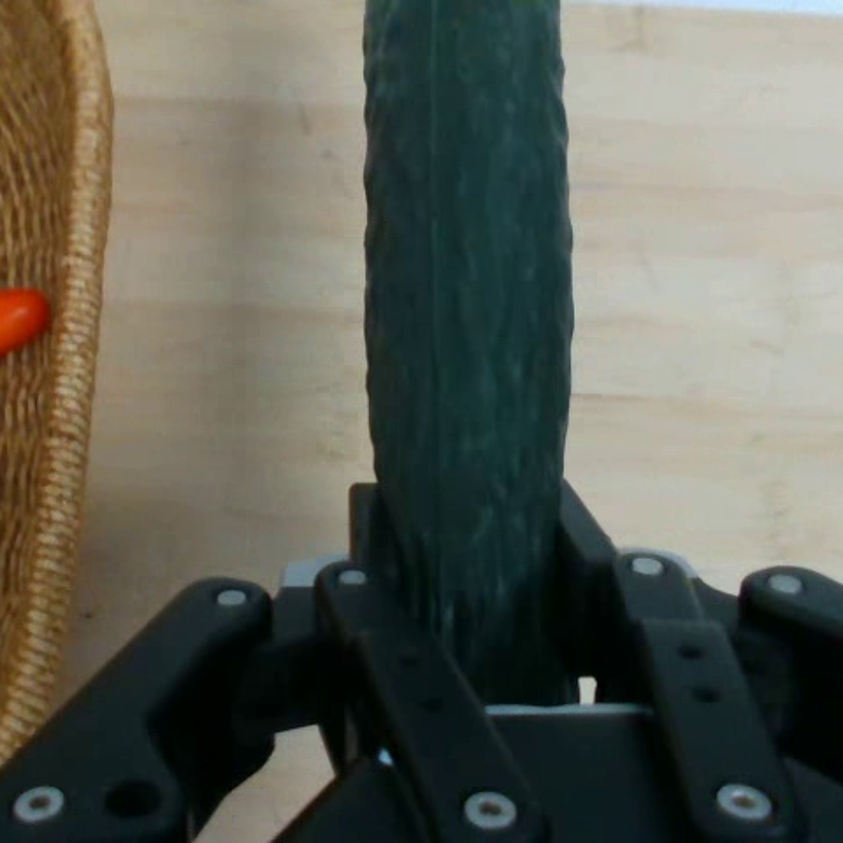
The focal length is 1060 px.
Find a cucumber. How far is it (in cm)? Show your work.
Location: (469, 232)
Edges: (367, 352), (568, 351)
Span in pixels = sqrt((568 - 367)^2 + (352 - 351)^2) = 201 px
True span ≈ 3.1 cm
Distance = focal length * true span / span in pixels = 1060 * 3.1 / 201 = 16.3 cm
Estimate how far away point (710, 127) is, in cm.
35.7
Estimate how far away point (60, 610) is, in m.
0.23
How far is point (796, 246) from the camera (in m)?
0.34
